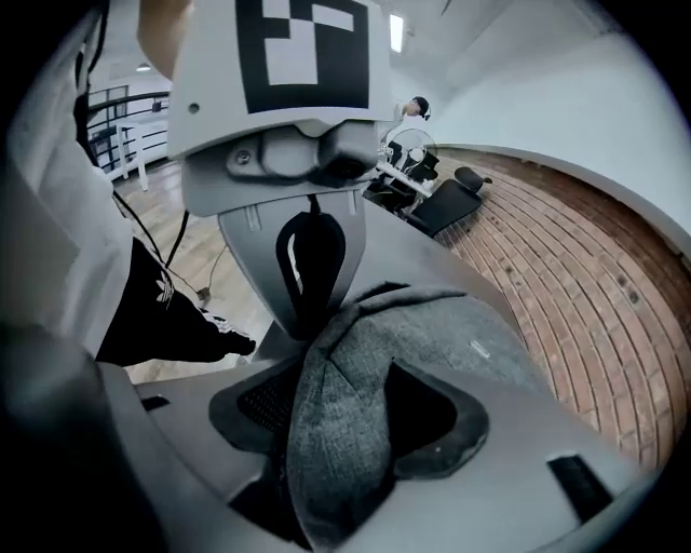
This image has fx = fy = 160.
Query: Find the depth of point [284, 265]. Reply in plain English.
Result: Approximately 0.091 m.
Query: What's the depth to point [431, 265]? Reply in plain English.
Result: Somewhere near 0.403 m.
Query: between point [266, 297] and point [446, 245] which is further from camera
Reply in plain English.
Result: Point [446, 245] is further.
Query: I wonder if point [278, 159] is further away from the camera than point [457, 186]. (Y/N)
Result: N.
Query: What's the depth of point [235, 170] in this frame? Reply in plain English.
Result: Maybe 0.054 m.
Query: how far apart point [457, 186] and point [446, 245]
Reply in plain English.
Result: It's about 0.488 m.
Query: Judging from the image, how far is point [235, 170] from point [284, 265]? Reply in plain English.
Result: About 0.054 m.
